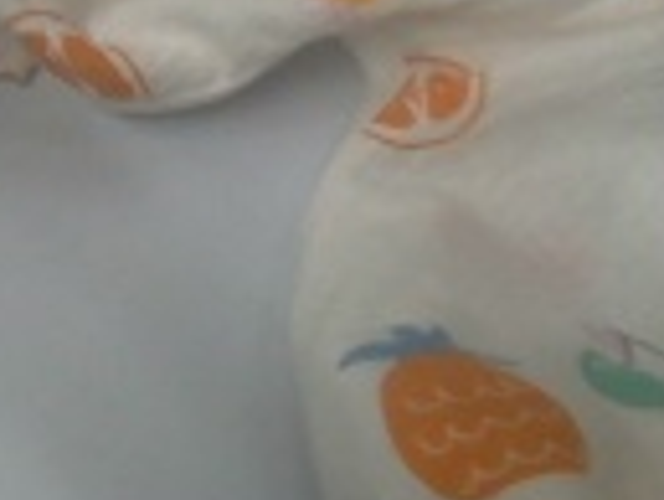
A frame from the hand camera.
(1) What's the depth of the point at 455,270 in this frame? No need to be exact.
Solution: That's 20 centimeters.
(2) Which is closer: the point at 193,213, the point at 460,409?
Solution: The point at 460,409 is closest.
(3) Say the depth of the point at 548,435. No need to be exact.
Solution: 15 centimeters from the camera.
(4) How far apart, point to point, are the point at 548,435 and the point at 455,270? No need to be exact.
Solution: roughly 5 centimeters
(5) Give me the direct distance from the point at 193,213 to the point at 414,306. No need to be exact.
Solution: ~5 centimeters
(6) Give me the depth of the point at 311,229. No need to be exact.
Solution: Roughly 21 centimeters from the viewpoint.
(7) The point at 311,229 to the point at 445,332, how far? No need to be exact.
Solution: approx 4 centimeters
